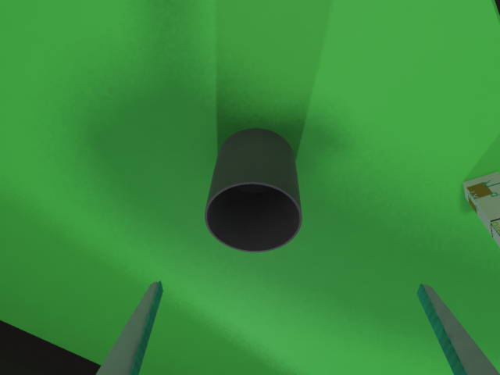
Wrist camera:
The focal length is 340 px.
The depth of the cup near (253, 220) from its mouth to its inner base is 6 centimetres.
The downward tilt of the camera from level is 51 degrees.
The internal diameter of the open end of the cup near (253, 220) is 6 centimetres.
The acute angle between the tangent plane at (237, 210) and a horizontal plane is 89 degrees.
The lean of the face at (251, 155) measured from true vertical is 0 degrees.
